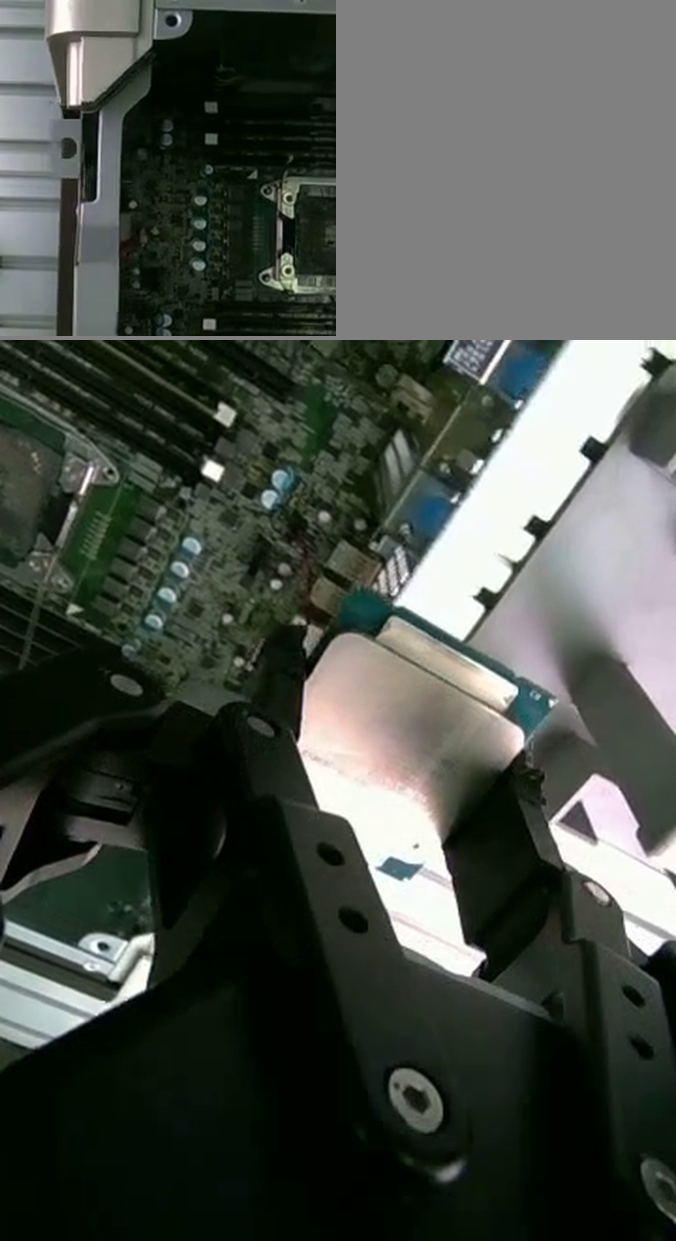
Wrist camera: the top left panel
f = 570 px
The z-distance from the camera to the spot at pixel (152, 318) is 35 centimeters.
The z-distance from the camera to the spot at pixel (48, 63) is 39 centimeters.
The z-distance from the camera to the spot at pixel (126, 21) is 22 centimeters.
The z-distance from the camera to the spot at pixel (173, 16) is 23 centimeters.
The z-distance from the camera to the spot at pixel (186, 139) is 37 centimeters.
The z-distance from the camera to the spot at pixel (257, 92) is 38 centimeters.
